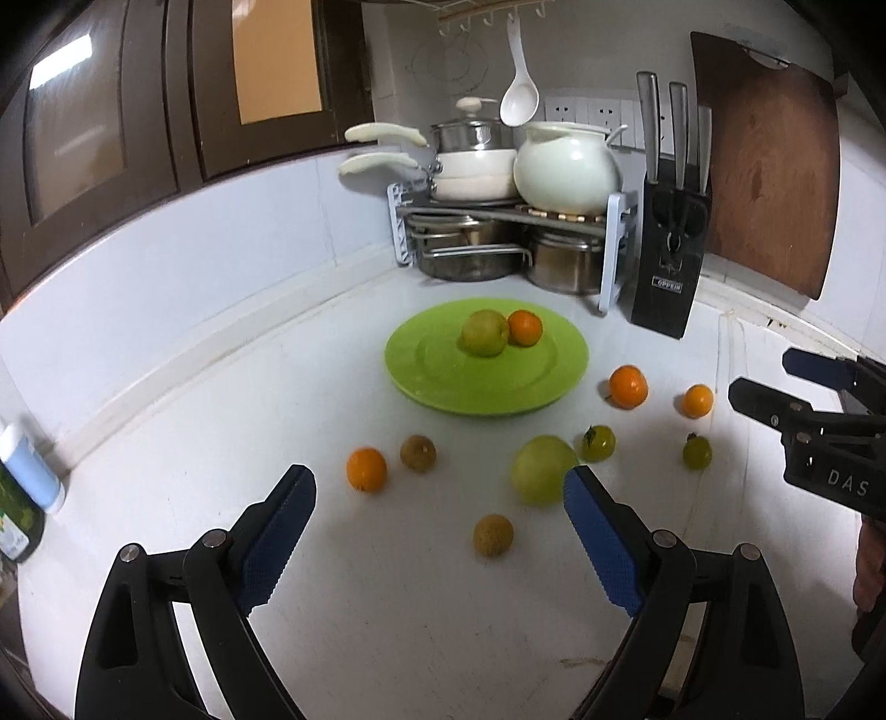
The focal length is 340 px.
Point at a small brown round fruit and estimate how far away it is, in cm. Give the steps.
Pixel: (416, 453)
Opposite edges: (402, 445), (435, 461)
Apparent span = √((435 - 402)² + (461 - 445)²) = 37 px
Real span ≈ 2.8 cm
Depth = focal length · real span / apparent span = 340 · 2.8 / 37 = 25.7 cm
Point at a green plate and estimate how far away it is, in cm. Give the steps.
Pixel: (426, 361)
Opposite edges: (385, 356), (588, 356)
Apparent span = 588 - 385 = 203 px
Real span ≈ 21.6 cm
Depth = focal length · real span / apparent span = 340 · 21.6 / 203 = 36.2 cm
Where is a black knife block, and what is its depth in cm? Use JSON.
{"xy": [671, 256], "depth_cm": 33.1}
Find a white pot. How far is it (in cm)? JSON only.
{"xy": [567, 171], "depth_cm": 34.4}
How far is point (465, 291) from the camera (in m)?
0.53
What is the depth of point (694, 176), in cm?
24.6
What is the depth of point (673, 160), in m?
0.26
